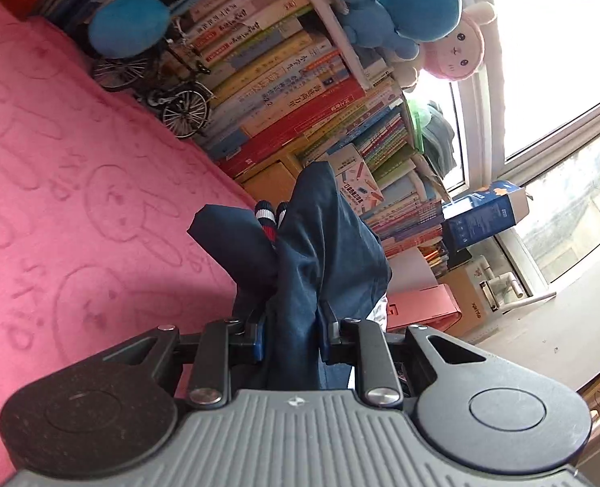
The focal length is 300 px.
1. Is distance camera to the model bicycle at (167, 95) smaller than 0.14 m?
No
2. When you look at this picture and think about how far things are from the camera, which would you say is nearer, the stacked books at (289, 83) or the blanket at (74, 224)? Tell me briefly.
The blanket, by the look of it.
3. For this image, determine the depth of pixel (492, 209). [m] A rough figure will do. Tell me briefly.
Depth: 0.70 m.
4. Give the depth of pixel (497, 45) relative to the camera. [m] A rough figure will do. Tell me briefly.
Approximately 0.47 m.
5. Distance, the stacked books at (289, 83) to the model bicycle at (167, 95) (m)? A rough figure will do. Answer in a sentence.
That's roughly 0.16 m.
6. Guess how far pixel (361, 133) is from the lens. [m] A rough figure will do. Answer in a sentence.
That's 0.50 m.
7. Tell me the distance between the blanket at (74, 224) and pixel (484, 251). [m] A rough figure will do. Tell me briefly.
Looks like 1.02 m.
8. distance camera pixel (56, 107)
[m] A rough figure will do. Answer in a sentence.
I'd estimate 0.16 m.
